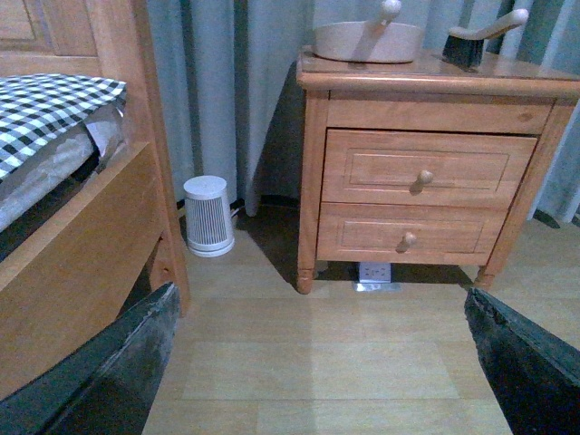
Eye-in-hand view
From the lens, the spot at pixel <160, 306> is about 3.5 in away.
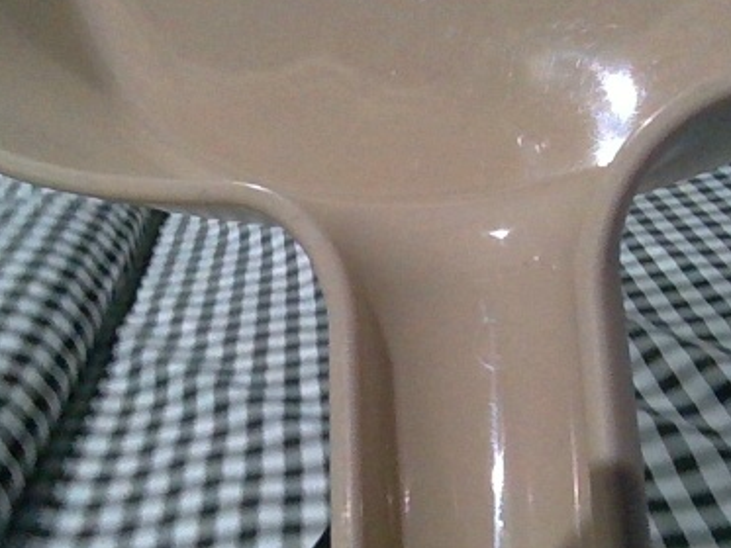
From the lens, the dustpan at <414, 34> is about 6.4 in away.
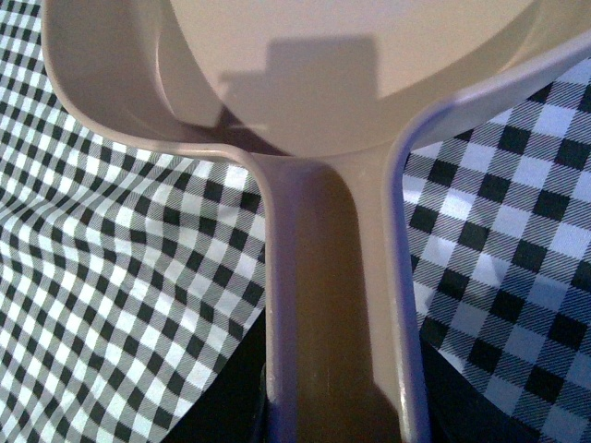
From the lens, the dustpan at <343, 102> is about 6.0 in away.
